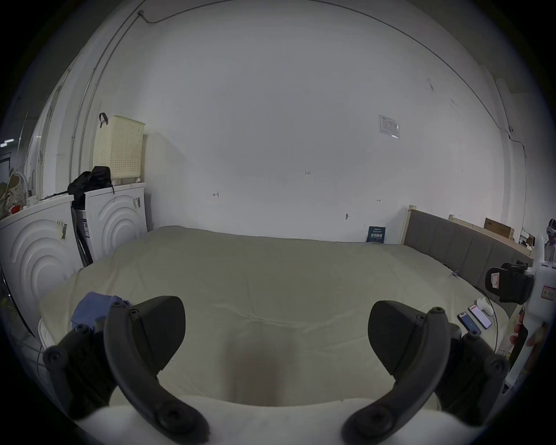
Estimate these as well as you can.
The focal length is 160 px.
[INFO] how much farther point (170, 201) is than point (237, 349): 31.9 in
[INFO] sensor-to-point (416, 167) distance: 42.1 in
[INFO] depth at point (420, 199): 44.8 in
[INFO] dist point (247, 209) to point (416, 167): 59.5 in
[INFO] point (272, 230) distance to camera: 46.6 in
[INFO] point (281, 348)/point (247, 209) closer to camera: point (281, 348)
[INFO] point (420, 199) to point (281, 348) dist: 64.4 in
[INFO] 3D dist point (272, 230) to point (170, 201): 33.2 in
